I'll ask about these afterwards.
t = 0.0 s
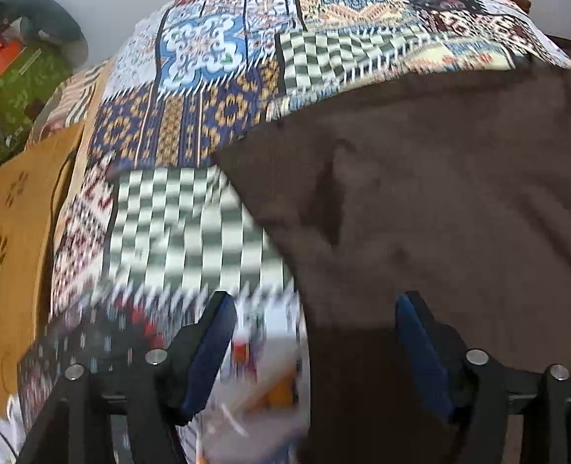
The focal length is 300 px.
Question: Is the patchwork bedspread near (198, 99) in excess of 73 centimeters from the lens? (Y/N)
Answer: N

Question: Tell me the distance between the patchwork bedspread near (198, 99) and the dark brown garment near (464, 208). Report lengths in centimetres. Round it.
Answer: about 33 centimeters

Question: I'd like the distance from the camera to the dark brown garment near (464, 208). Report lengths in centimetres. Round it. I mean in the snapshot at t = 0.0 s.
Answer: about 14 centimeters

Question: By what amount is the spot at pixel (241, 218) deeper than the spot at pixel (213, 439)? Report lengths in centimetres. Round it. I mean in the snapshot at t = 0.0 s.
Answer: about 6 centimeters

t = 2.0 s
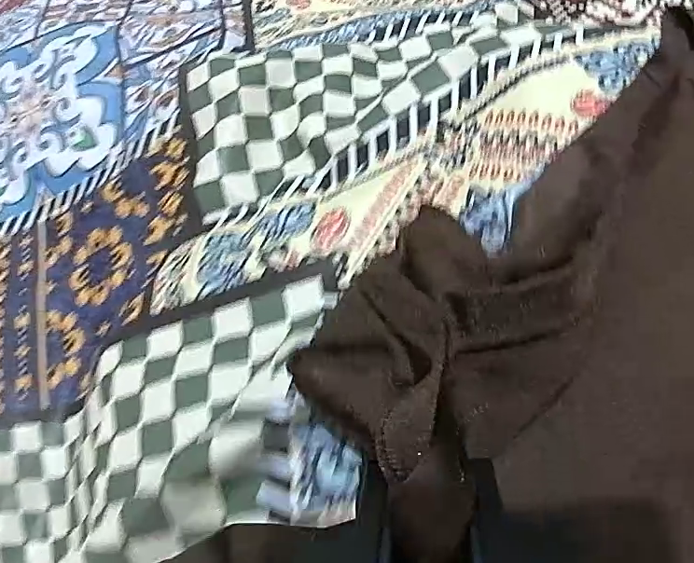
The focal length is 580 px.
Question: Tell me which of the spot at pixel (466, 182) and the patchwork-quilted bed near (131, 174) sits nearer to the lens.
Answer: the spot at pixel (466, 182)

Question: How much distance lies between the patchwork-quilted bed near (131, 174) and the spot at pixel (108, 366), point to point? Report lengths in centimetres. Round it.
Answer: about 11 centimeters

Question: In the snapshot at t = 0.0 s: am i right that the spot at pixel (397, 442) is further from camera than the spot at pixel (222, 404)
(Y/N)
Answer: N

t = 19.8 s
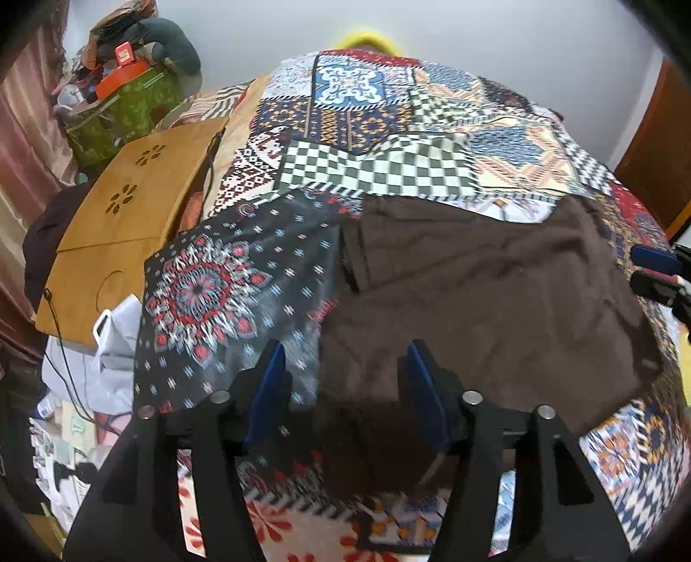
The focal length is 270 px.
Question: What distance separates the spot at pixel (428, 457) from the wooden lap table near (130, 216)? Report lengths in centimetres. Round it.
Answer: about 47 centimeters

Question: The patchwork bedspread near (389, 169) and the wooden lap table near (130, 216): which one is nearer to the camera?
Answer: the patchwork bedspread

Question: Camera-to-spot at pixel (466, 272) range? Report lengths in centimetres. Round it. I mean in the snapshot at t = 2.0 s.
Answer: about 14 centimeters

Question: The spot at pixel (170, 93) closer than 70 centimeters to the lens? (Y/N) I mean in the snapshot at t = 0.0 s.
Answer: Y

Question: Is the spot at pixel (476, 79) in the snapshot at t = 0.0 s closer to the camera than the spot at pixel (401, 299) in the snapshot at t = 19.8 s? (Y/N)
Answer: N

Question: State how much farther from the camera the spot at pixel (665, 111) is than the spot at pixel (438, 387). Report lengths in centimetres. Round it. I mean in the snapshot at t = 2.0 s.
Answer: about 3 centimeters

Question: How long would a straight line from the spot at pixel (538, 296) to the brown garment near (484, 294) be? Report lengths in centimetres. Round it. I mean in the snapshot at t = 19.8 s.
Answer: about 4 centimeters

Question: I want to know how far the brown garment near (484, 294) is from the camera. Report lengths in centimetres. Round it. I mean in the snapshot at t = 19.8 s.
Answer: about 14 centimeters

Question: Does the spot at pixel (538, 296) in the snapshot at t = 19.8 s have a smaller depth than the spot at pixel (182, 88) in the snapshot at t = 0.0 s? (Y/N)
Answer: Y

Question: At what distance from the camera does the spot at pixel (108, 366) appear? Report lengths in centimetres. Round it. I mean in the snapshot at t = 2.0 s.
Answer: about 22 centimeters

